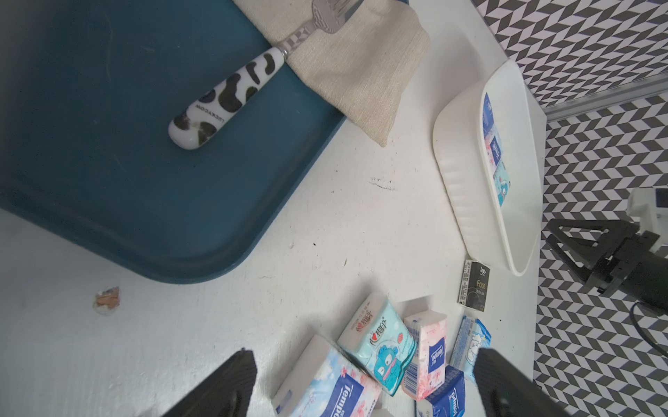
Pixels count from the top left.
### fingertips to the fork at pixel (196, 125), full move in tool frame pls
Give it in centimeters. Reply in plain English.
The hand-frame displacement from the fingertips to the fork at pixel (196, 125) is 8 cm to the left, 7 cm up and 7 cm forward.

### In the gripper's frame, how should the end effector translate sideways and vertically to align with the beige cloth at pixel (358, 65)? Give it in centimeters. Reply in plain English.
The in-plane displacement from the gripper axis to the beige cloth at pixel (358, 65) amounts to 1 cm to the right and 11 cm up.

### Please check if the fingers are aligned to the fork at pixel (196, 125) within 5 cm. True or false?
False.

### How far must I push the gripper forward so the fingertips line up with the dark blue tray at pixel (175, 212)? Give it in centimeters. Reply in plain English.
In the gripper's forward direction, the gap from the tips to the dark blue tray at pixel (175, 212) measures 6 cm.

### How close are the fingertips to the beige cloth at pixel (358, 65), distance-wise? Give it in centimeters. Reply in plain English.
The distance from the fingertips to the beige cloth at pixel (358, 65) is 19 cm.

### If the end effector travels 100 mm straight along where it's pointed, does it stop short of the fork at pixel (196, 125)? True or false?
False.

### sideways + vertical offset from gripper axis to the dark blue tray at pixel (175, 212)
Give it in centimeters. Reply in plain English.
To center the dark blue tray at pixel (175, 212) on the tool axis, the gripper moves 10 cm to the left and 3 cm up.

